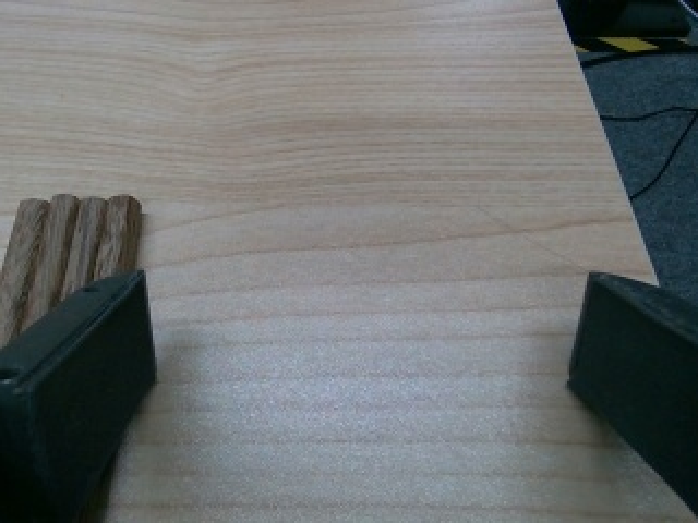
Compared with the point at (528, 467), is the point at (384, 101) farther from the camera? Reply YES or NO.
YES
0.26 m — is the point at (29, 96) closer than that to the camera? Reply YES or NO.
YES
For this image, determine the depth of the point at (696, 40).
~1.122 m
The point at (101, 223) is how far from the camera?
~0.106 m
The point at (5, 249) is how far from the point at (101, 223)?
~0.026 m
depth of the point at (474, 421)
~0.097 m
